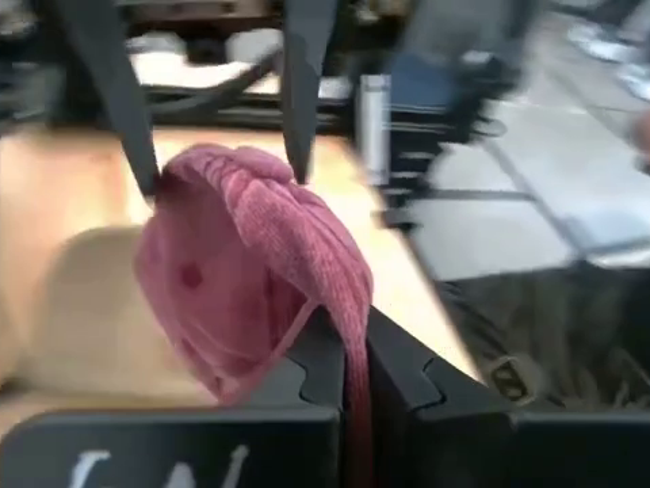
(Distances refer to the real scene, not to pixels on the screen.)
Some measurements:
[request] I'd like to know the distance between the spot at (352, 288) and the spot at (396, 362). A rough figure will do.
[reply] approx. 1 inch
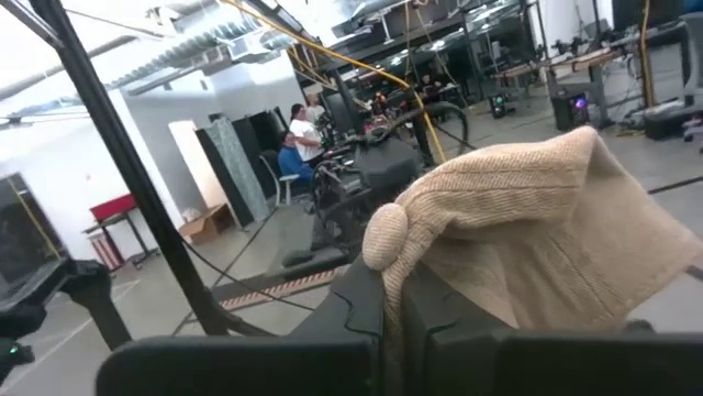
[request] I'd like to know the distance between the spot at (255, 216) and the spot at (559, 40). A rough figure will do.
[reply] approx. 207 inches
